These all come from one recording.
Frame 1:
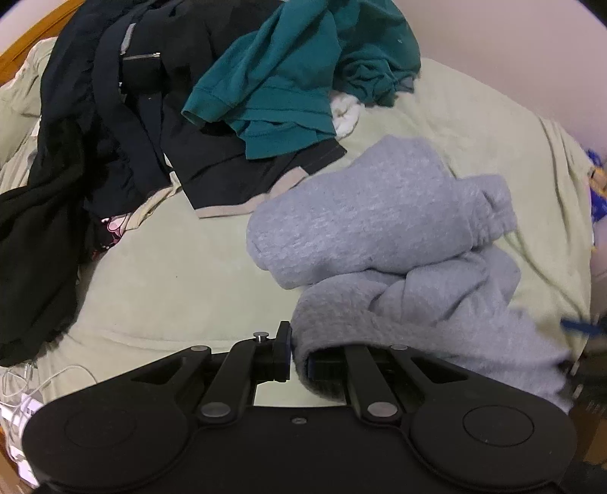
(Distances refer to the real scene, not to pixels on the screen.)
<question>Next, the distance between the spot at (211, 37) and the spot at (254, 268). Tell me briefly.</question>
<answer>I get 0.385 metres.</answer>
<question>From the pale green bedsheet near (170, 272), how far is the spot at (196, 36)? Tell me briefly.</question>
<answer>Close to 0.379 metres.</answer>
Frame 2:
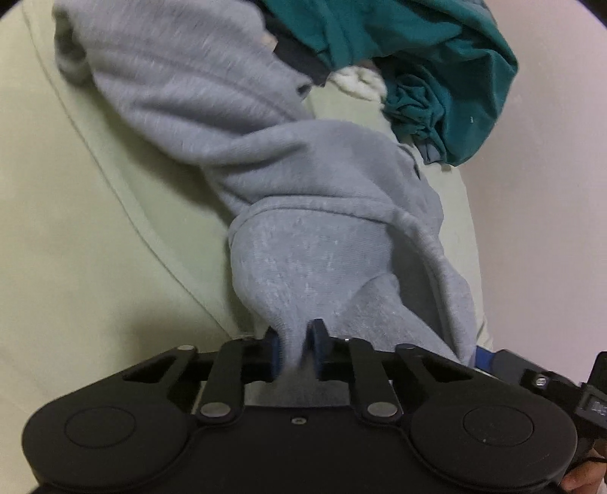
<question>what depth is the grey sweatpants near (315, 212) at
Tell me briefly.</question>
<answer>About 0.173 metres.</answer>
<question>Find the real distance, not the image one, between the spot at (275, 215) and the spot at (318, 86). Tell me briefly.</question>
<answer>Somewhere around 0.260 metres.</answer>
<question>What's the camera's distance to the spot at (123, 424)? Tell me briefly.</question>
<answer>Roughly 0.048 metres.</answer>
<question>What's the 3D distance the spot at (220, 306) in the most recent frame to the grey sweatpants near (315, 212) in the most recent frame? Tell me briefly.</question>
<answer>Approximately 0.099 metres.</answer>
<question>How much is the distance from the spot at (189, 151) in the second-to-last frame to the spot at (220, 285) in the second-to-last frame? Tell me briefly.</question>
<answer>approx 0.229 metres</answer>
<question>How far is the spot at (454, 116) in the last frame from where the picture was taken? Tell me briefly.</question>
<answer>Estimated at 0.420 metres.</answer>
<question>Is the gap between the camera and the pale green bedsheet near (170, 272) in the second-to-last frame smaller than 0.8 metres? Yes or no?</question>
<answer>Yes.</answer>
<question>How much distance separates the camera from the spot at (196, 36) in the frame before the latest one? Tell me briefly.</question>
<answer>Close to 0.313 metres.</answer>
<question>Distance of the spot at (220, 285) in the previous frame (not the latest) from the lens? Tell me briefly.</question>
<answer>0.383 metres, roughly.</answer>
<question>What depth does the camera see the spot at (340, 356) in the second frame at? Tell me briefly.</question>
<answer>Somewhere near 0.101 metres.</answer>
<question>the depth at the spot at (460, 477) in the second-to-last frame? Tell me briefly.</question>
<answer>0.036 metres from the camera.</answer>
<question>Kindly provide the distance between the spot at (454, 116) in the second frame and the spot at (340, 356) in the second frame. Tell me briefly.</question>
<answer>roughly 0.527 metres</answer>
